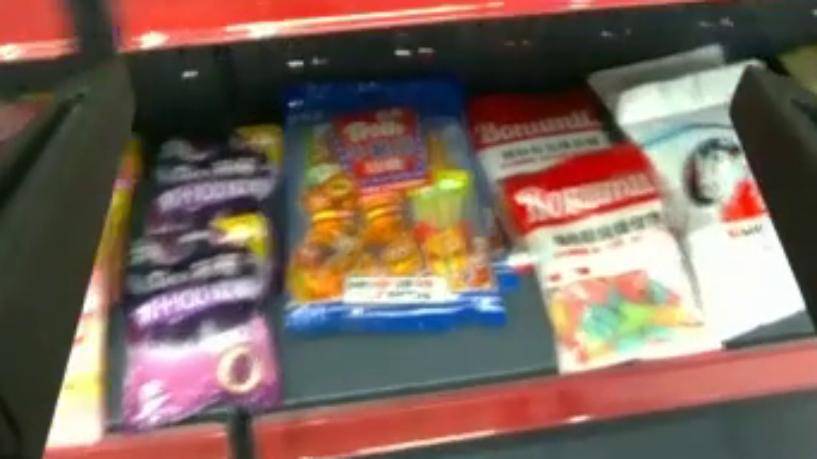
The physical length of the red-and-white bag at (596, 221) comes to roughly 159 mm.
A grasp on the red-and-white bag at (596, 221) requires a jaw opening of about 112 mm.
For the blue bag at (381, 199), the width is 159 mm.
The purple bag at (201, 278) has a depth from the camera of 588 mm.
